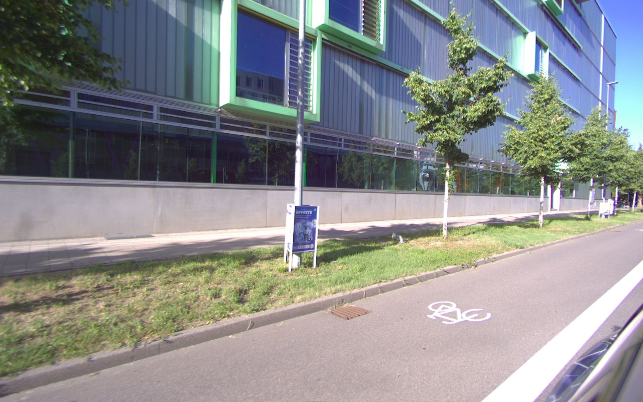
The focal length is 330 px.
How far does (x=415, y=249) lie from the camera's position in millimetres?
8610

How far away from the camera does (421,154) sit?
1838 cm

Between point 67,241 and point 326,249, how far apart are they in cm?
600

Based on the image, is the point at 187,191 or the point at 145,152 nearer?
the point at 145,152

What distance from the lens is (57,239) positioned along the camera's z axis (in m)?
8.02

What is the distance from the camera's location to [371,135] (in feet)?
50.6

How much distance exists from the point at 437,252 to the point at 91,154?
9060 millimetres

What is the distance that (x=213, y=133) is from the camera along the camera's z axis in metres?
10.7

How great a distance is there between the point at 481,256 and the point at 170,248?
727cm

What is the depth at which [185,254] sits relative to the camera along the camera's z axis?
6922 mm

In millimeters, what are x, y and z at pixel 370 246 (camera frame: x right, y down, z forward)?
(1394, 1244, 8703)

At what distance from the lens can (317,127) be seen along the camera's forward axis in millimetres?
13357

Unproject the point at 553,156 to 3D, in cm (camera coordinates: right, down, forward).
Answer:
(1108, -181, 1558)

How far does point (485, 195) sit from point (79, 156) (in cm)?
2308

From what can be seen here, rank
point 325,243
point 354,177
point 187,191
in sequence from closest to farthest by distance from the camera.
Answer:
point 325,243, point 187,191, point 354,177

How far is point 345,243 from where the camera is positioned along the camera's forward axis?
29.1 feet

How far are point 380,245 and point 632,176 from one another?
107ft

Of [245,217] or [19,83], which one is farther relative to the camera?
[245,217]

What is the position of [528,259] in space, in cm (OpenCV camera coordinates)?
(522, 148, 823)

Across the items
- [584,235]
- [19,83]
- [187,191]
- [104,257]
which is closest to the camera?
[19,83]

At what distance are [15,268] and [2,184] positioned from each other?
3326mm

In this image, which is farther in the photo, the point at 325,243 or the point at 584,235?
the point at 584,235

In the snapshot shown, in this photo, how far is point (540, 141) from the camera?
50.9 feet
